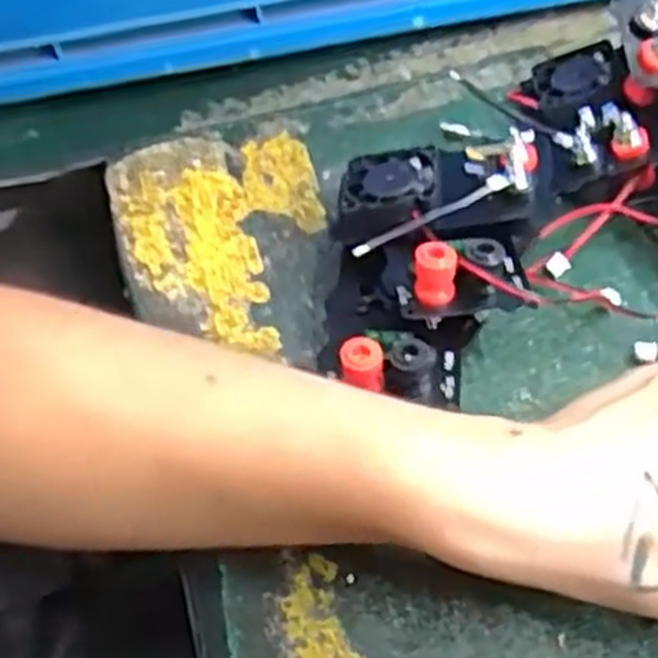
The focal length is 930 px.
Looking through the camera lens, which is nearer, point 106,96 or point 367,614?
point 367,614

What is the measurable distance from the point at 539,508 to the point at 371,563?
96 mm

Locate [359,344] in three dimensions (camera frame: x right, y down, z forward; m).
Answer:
(0.012, 0.006, 0.356)

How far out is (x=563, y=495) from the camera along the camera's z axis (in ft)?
0.858

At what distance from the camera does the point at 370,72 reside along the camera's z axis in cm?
50.5

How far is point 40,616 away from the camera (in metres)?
0.388

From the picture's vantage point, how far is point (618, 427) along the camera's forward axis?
0.882 ft

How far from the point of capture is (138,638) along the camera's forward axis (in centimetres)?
38.8

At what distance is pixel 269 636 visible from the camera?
12.90 inches

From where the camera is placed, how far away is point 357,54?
20.14 inches

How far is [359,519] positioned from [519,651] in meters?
0.087

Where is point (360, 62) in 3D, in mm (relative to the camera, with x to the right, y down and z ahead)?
(18, -136, 511)

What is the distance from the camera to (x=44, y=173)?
0.496m

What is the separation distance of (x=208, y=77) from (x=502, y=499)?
1.055 ft

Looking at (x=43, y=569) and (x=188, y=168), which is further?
(x=188, y=168)

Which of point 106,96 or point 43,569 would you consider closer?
point 43,569

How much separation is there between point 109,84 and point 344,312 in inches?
7.62

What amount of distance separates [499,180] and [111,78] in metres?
0.220

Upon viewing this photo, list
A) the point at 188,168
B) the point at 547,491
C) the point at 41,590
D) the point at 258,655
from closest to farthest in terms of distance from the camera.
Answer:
the point at 547,491 < the point at 258,655 < the point at 41,590 < the point at 188,168

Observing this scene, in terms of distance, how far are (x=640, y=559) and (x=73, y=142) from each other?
36.3 centimetres

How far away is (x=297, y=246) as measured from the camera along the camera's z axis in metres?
0.439

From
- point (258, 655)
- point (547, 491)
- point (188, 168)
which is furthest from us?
point (188, 168)

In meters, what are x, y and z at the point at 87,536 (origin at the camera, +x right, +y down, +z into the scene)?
(-0.084, 0.073, 0.331)
